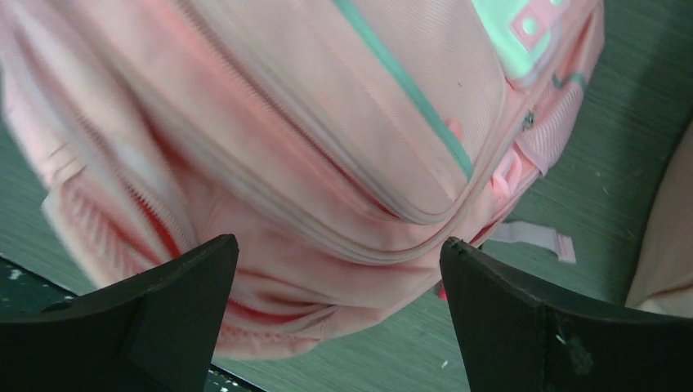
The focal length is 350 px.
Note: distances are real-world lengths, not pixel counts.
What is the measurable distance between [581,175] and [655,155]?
0.266 feet

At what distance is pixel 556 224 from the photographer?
1.128 ft

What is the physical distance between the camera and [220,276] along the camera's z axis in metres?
0.132

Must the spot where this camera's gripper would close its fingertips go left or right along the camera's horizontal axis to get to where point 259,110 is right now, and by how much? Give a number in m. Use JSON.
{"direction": "left", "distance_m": 0.033}

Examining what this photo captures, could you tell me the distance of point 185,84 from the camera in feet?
0.458

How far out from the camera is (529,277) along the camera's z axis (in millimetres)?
97

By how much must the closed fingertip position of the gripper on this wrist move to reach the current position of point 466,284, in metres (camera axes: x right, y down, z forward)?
(0.045, 0.010, -0.031)

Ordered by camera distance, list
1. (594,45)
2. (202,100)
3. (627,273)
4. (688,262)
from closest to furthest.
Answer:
(202,100) < (688,262) < (594,45) < (627,273)

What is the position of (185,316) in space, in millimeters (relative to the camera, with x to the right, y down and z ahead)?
(-46, 34, 102)

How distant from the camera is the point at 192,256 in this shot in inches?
4.54

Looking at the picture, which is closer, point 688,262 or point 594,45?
point 688,262

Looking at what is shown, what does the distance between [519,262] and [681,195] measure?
135 millimetres

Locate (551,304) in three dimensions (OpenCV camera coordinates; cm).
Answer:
(4.5, 2.2, 7.6)

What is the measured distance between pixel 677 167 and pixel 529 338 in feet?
1.165

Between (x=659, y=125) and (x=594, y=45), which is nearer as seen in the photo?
(x=594, y=45)

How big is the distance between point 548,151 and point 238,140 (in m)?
0.264

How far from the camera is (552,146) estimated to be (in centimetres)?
29.7

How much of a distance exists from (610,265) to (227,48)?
390 mm

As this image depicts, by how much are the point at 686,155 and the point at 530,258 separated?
0.517 ft

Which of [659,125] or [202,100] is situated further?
[659,125]

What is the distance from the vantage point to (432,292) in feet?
1.103

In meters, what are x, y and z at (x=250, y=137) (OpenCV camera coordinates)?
(-0.040, -0.027, 0.153)

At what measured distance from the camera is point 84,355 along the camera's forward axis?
0.063 m

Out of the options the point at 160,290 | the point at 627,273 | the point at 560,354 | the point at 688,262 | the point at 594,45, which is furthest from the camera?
the point at 627,273

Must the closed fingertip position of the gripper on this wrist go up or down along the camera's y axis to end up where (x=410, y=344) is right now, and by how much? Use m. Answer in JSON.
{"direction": "down", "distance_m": 0.118}

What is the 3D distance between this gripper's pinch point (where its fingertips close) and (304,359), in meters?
0.224

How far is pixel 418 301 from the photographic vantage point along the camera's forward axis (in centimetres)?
33.5
